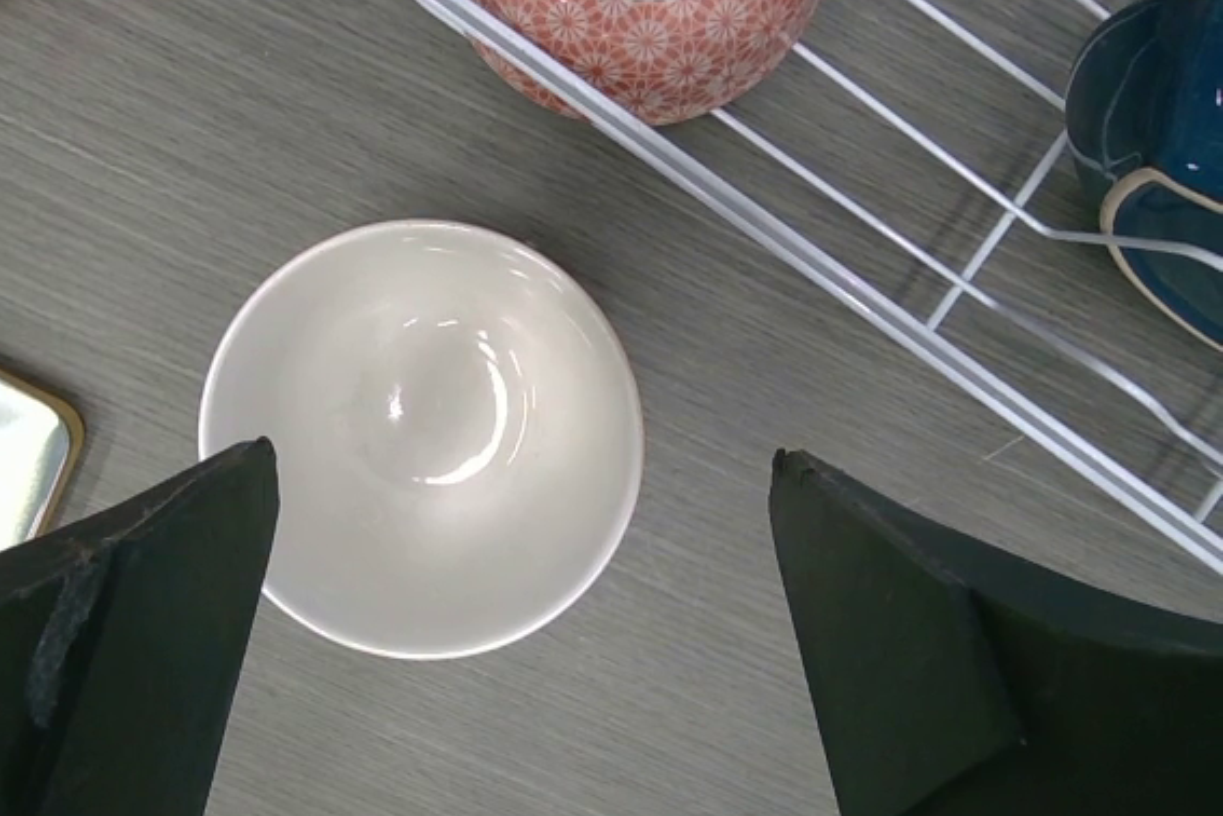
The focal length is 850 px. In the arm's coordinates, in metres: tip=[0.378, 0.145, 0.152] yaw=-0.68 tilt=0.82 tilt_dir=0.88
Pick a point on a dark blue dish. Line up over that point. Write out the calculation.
Dark blue dish: at (1144, 100)
Going straight down, the gripper lands at: (522, 399)
Error right in the image ≈ 0.143 m
Error up in the image ≈ 0.078 m
Image right, in the arm's axes = (cos(yaw), sin(yaw)) = (cos(-0.68), sin(-0.68)) = (0.778, -0.629)
Image up, in the arm's axes = (-sin(yaw), cos(yaw)) = (0.629, 0.778)
Move = error right · image right + error up · image up = 0.143 · (0.778, -0.629) + 0.078 · (0.629, 0.778) = (0.160, -0.029) m
Target = tip + move = (0.378, 0.145) + (0.160, -0.029) = (0.538, 0.116) m
Distance to move = √(0.160² + (-0.029)²) = 0.163 m
Lined up to begin with (within 0.02 m)? 0.163 ≥ 0.02, so no
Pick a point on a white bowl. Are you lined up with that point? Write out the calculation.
White bowl: at (438, 387)
Going straight down, the gripper lands at: (522, 399)
Error right in the image ≈ -0.027 m
Error up in the image ≈ 0.004 m
Image right, in the arm's axes = (cos(yaw), sin(yaw)) = (cos(-0.68), sin(-0.68)) = (0.778, -0.629)
Image up, in the arm's axes = (-sin(yaw), cos(yaw)) = (0.629, 0.778)
Move = error right · image right + error up · image up = -0.027 · (0.778, -0.629) + 0.004 · (0.629, 0.778) = (-0.018, 0.020) m
Target = tip + move = (0.378, 0.145) + (-0.018, 0.020) = (0.360, 0.165) m
Distance to move = √((-0.018)² + 0.020²) = 0.027 m
Lined up (within 0.02 m)? 0.027 ≥ 0.02, so no
